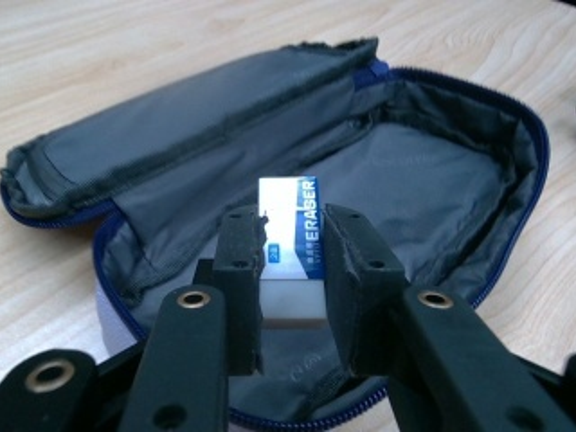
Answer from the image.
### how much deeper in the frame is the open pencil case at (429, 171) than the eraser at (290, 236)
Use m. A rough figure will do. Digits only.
0.13

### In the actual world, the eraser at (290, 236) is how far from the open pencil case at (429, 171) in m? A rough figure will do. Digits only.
0.15

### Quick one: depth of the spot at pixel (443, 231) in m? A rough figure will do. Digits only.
0.20

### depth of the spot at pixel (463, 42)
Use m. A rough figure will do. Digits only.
0.36

